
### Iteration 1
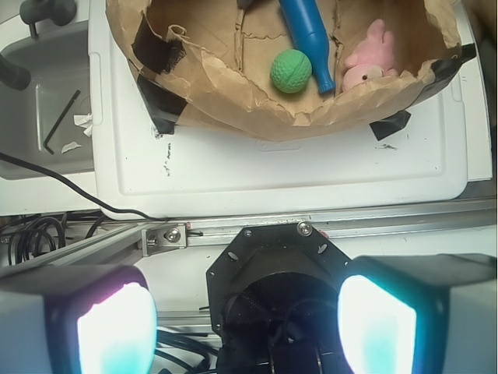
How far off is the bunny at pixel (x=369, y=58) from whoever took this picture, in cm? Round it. 25 cm
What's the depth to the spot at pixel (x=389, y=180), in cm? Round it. 28 cm
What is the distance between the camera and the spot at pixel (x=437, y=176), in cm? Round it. 28 cm

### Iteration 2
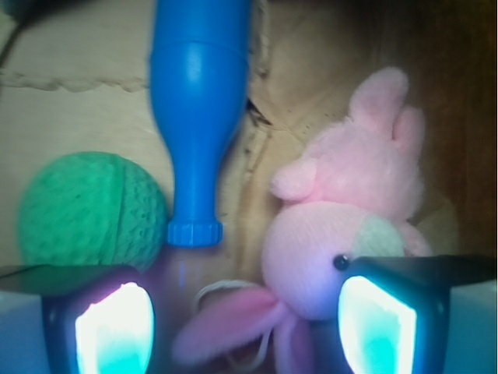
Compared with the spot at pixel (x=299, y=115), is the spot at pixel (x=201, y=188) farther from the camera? nope
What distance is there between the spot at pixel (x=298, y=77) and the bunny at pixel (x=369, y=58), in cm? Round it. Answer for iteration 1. 8 cm
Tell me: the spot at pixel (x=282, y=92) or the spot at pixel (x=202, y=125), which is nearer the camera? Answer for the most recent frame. the spot at pixel (x=202, y=125)
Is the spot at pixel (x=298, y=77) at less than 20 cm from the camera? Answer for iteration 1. nope
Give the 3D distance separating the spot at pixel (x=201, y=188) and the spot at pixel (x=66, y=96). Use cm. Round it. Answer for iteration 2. 7 cm
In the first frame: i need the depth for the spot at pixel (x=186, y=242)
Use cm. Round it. 28 cm
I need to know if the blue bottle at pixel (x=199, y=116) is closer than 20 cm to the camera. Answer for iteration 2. yep
